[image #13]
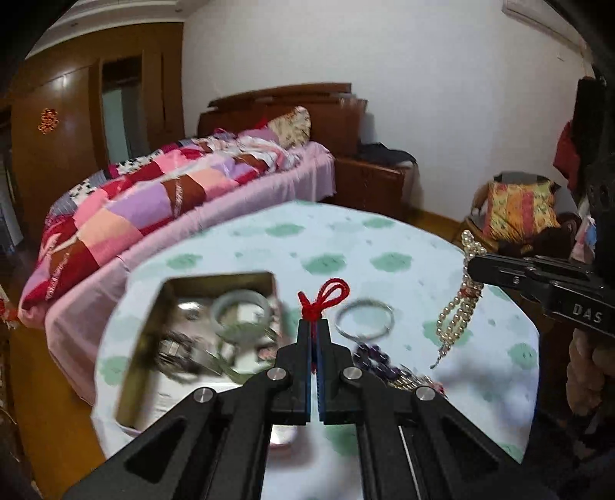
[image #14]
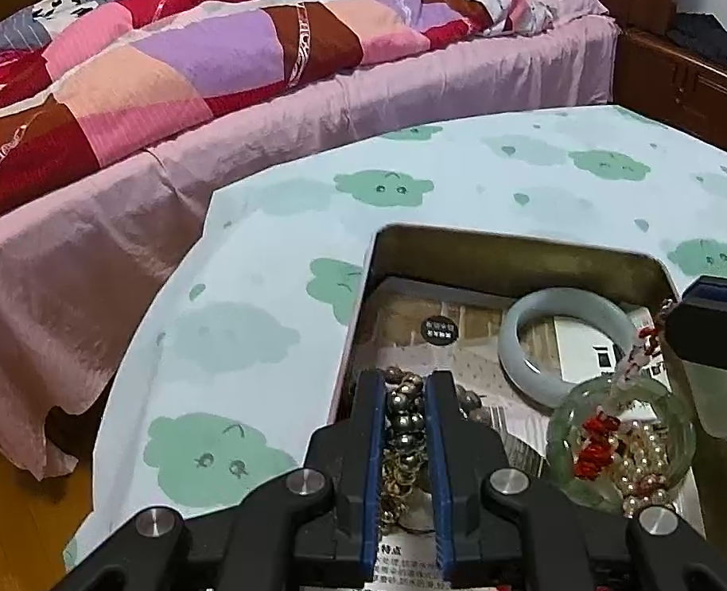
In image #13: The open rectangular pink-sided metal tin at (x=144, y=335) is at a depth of twenty centimetres.
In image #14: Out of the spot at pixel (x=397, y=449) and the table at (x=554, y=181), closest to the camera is the spot at pixel (x=397, y=449).
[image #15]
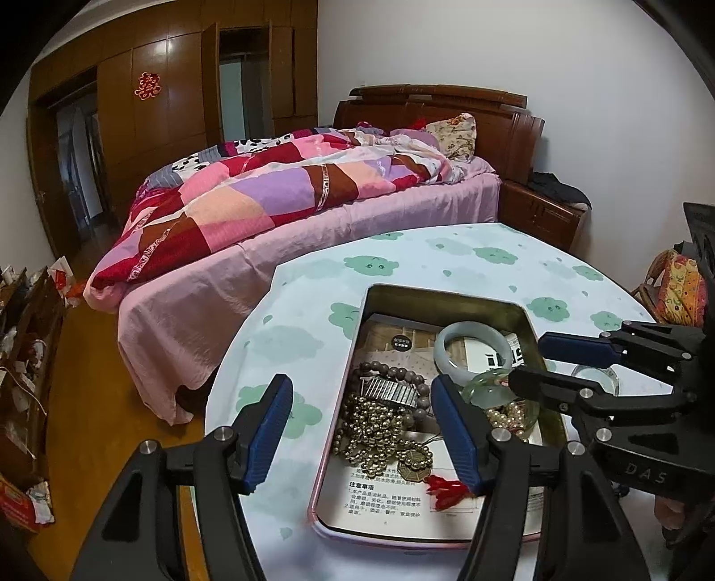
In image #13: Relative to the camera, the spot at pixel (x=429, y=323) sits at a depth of twenty-six centimetres.
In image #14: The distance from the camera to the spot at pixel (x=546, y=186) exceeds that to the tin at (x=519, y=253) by ten centimetres.
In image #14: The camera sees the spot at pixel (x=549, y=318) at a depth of twenty-five centimetres.
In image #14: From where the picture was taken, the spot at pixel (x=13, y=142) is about fifty-nine centimetres away.
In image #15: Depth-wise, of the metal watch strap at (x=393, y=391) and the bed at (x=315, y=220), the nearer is the metal watch strap.
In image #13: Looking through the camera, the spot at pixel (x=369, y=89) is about one hundred forty-seven centimetres away.
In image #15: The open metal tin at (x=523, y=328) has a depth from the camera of twenty-two centimetres.
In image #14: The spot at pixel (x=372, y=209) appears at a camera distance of thirty-one centimetres.
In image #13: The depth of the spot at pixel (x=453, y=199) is one hundred sixty-one centimetres.
